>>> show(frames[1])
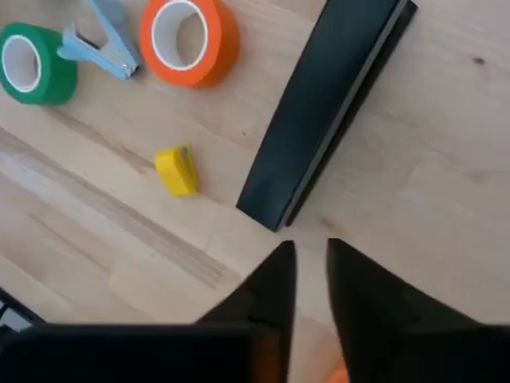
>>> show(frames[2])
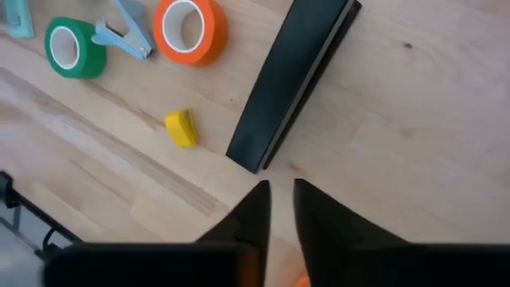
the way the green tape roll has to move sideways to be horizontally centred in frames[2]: right.
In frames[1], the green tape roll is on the left.
